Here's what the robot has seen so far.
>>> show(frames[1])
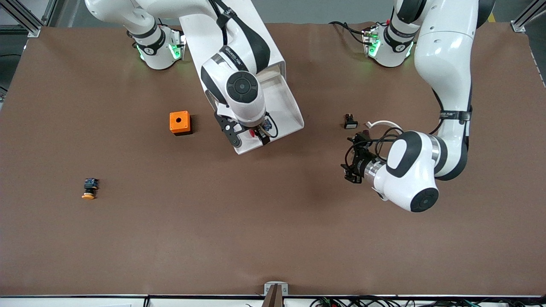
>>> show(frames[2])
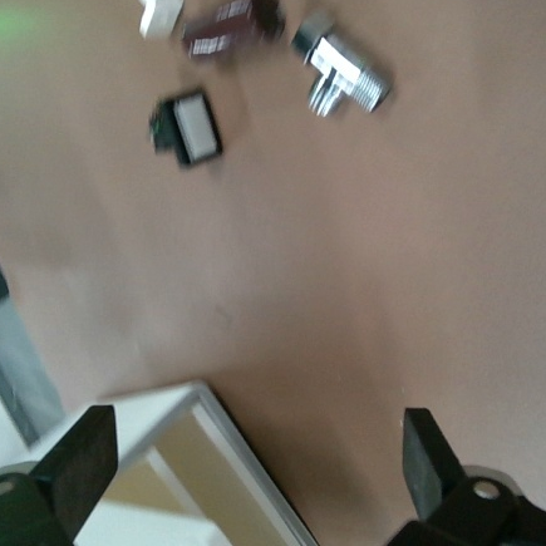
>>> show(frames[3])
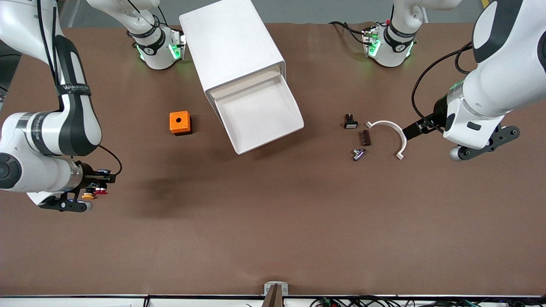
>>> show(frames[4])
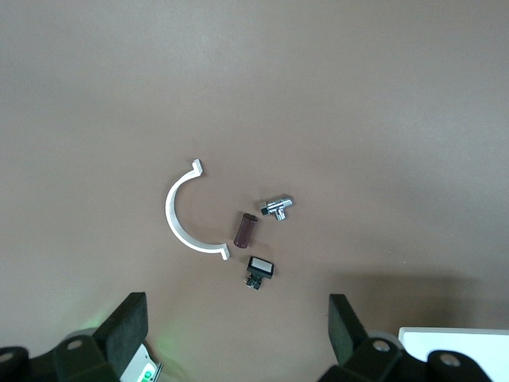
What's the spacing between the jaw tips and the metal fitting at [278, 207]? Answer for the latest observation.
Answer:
Approximately 15.8 inches.
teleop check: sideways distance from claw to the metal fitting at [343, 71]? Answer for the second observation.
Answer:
Roughly 1.5 inches to the right.
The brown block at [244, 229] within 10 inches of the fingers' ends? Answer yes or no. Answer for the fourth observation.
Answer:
No.
